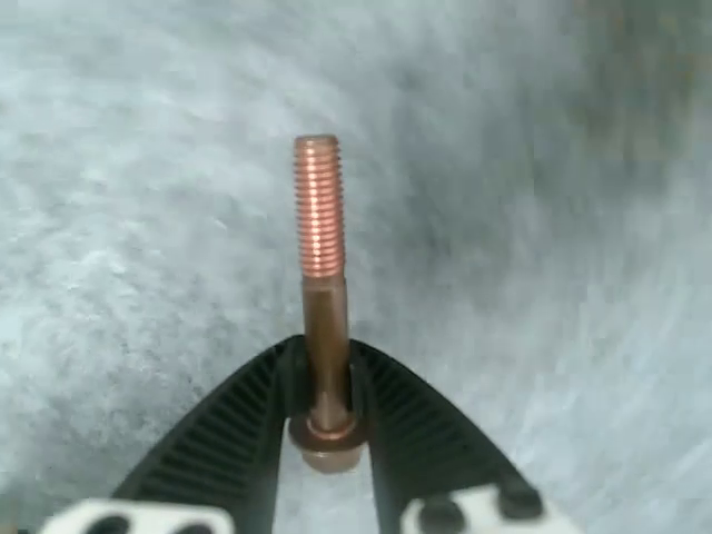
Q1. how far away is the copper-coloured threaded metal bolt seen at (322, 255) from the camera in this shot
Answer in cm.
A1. 10.5 centimetres.

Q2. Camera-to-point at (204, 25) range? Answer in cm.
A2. 13.2 centimetres.

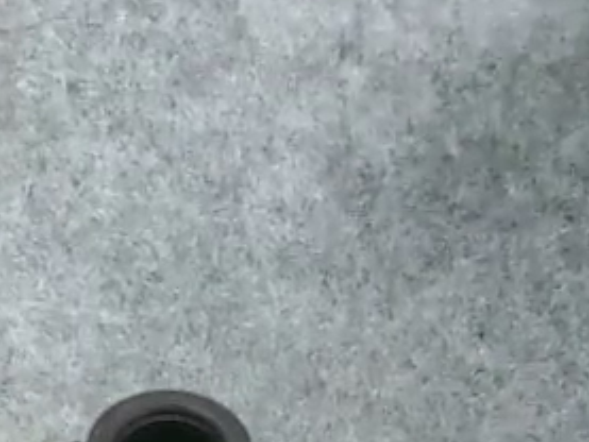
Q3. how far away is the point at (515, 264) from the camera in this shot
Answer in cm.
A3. 25.8 centimetres.

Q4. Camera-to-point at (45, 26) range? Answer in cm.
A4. 25.5 centimetres.

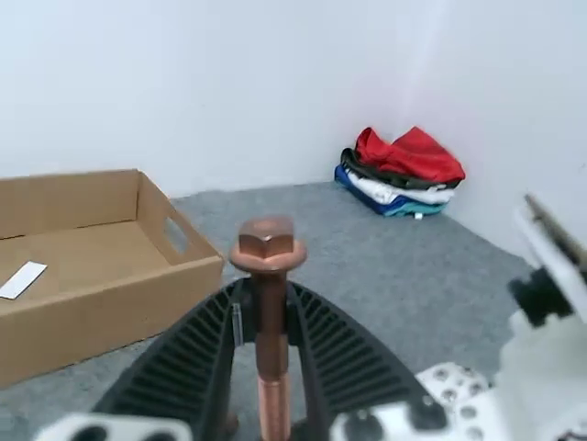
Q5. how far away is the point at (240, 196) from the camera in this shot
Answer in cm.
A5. 63.4 centimetres.

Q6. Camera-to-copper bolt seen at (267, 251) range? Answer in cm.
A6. 11.4 centimetres.

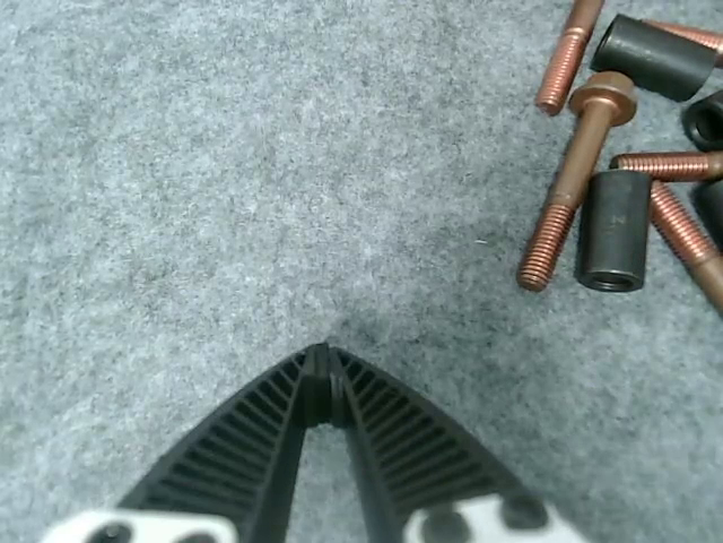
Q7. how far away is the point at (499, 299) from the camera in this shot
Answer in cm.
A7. 16.0 centimetres.

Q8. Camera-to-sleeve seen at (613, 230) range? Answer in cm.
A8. 15.0 centimetres.

